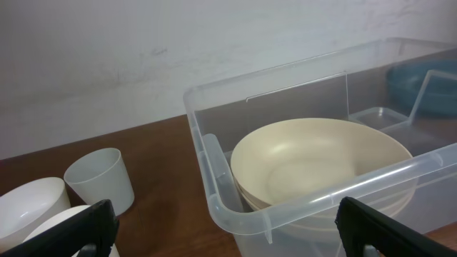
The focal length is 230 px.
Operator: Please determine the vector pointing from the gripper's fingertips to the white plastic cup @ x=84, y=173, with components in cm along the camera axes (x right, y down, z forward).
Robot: (-21.1, 3.2, 24.1)
